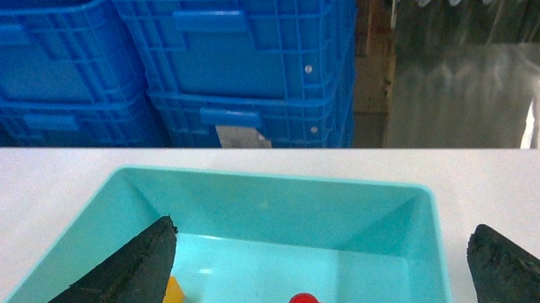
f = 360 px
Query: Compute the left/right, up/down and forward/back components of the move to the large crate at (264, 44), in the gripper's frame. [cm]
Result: Left by 5.0 centimeters; down by 4.9 centimeters; forward by 42.2 centimeters
